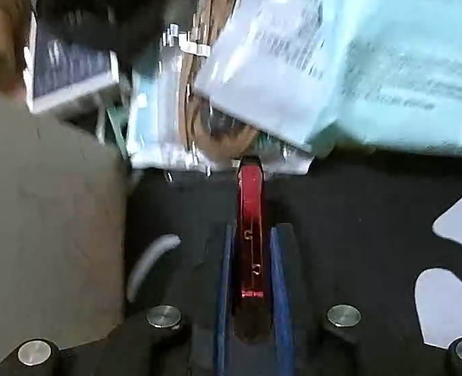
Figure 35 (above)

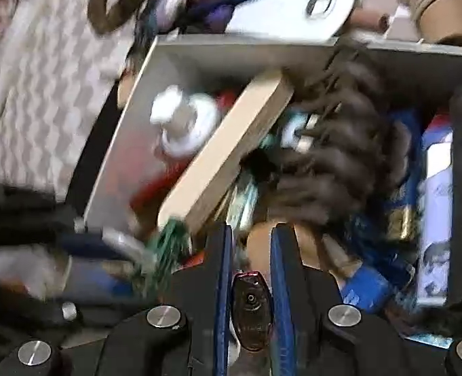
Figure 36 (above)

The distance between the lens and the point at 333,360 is 7.4 cm.
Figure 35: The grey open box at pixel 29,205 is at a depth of 12.5 cm.
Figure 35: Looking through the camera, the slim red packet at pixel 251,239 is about 11.8 cm away.
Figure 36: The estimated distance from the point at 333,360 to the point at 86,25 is 62.3 cm.
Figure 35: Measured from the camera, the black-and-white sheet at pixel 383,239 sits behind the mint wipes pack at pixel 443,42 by 2.8 cm.
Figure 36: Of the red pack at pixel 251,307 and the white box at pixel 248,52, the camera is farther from the white box.
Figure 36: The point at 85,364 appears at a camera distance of 7.4 cm.
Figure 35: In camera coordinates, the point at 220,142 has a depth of 17.4 cm.
